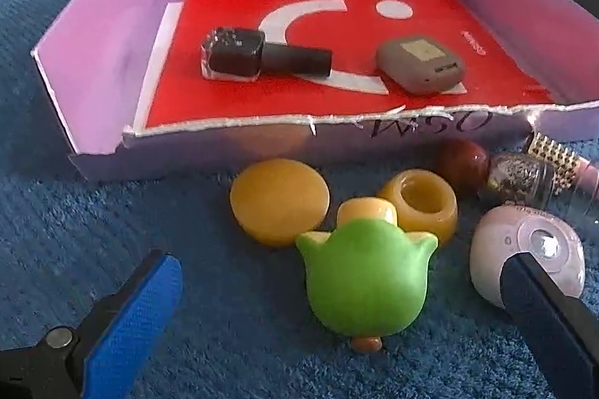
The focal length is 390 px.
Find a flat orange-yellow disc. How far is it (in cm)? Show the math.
Position in the image: (278, 201)
Endpoints: (238, 224), (321, 175)
Apparent size = √((321 - 238)² + (224 - 175)²) = 96 px
True size ≈ 3.8 cm
Depth = focal length · true size / apparent size = 390 · 3.8 / 96 = 15.4 cm
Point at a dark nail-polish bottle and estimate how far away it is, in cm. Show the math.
Position in the image: (261, 54)
Endpoints: (202, 50), (331, 63)
Apparent size = √((331 - 202)² + (63 - 50)²) = 130 px
True size ≈ 7.6 cm
Depth = focal length · true size / apparent size = 390 · 7.6 / 130 = 22.8 cm
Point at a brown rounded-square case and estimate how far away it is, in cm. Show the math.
Position in the image: (421, 63)
Endpoints: (387, 41), (453, 89)
Apparent size = √((453 - 387)² + (89 - 41)²) = 82 px
True size ≈ 5.2 cm
Depth = focal length · true size / apparent size = 390 · 5.2 / 82 = 24.7 cm
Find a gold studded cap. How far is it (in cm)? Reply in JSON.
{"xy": [557, 160], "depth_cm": 17.6}
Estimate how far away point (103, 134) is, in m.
0.17
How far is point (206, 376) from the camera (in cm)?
10.6
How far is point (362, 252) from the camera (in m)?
0.11
